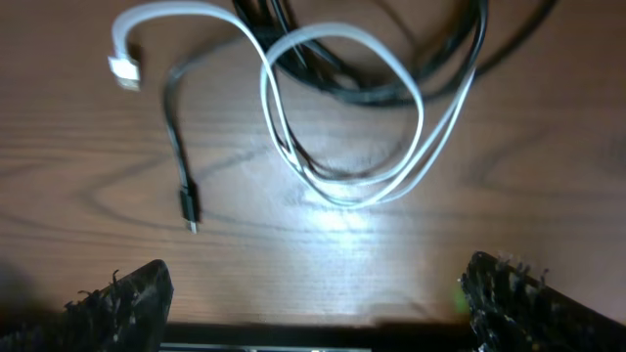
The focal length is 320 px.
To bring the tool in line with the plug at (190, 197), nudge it left.
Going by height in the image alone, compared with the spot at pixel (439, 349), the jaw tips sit higher.
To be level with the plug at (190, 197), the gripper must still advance 16cm.
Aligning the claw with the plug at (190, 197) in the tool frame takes 10cm left and 6cm down.
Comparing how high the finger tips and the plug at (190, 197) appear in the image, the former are lower.
